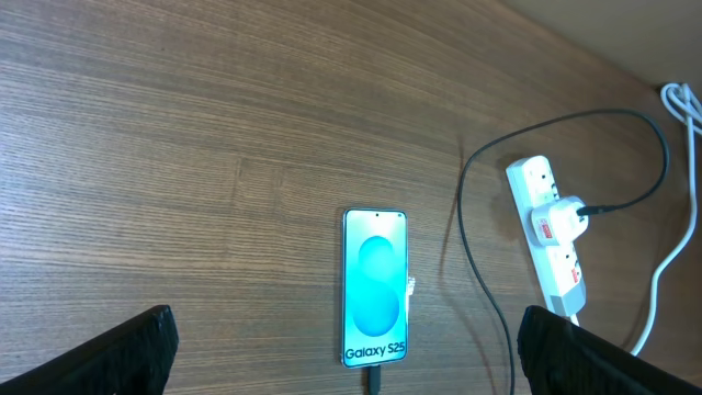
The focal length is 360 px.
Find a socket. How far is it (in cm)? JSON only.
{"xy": [530, 175], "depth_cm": 43.7}
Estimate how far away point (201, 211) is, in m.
0.288
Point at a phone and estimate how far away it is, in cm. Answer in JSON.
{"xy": [374, 234], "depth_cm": 34.8}
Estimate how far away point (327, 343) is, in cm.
32.3
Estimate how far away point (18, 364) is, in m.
0.229
